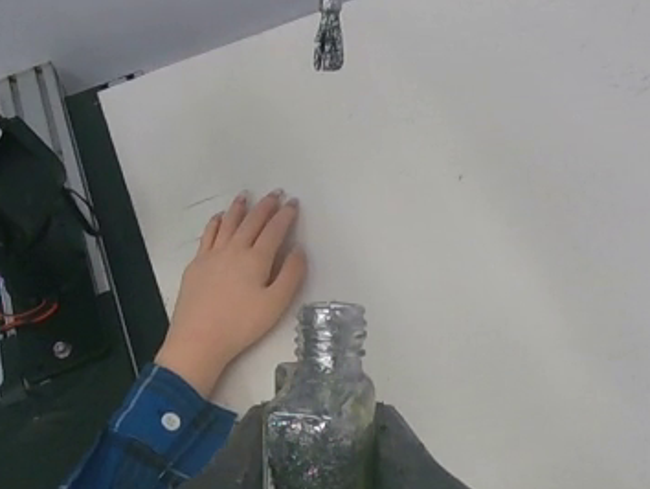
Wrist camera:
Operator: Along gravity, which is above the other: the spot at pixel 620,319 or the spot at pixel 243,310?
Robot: the spot at pixel 243,310
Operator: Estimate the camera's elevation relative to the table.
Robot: 17.9 in
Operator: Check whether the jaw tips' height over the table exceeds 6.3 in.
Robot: yes
